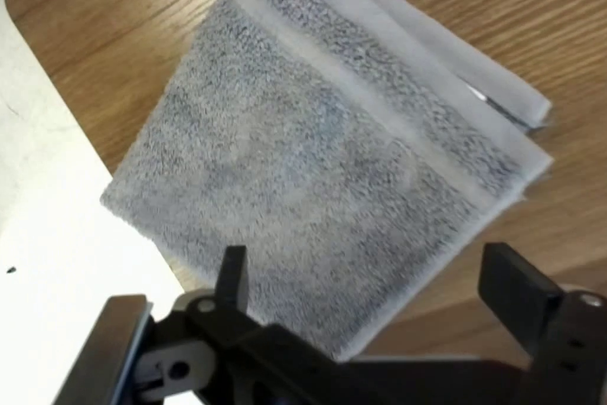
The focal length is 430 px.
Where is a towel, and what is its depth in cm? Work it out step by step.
Location: (323, 152)
Endpoints: (182, 60), (461, 248)
Span in pixels = √((461 - 182)² + (248 - 60)²) = 336 px
Real span ≈ 19.2 cm
Depth = focal length · real span / span in pixels = 430 · 19.2 / 336 = 24.6 cm
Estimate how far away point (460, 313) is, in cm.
26.6
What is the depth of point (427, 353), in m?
0.279
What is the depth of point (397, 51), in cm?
22.2
